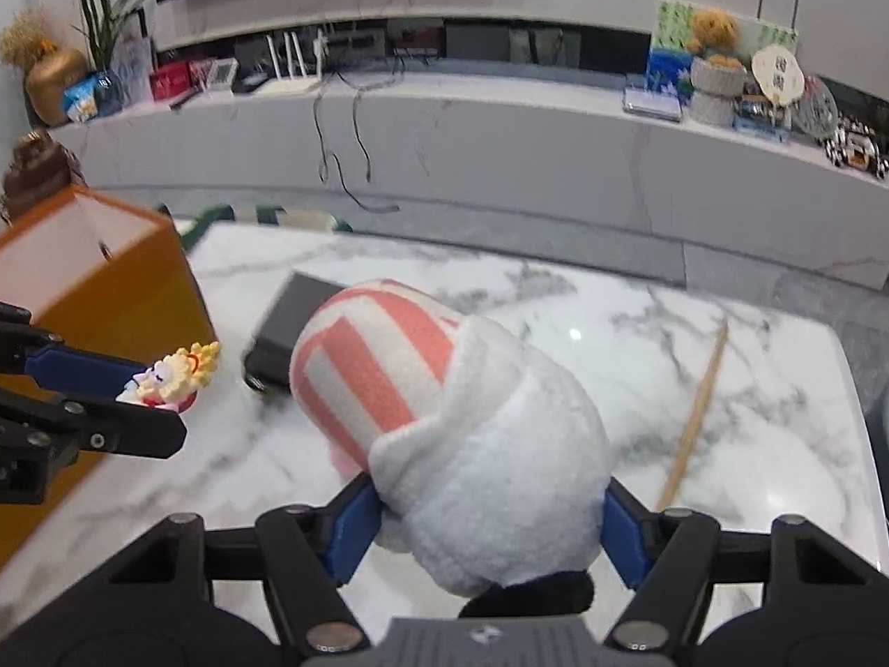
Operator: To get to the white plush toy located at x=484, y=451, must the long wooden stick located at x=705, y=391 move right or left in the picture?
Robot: left
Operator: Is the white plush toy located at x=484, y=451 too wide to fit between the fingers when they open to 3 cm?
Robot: yes
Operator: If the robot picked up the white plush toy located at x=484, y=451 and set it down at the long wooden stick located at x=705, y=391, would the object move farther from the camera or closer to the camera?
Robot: farther
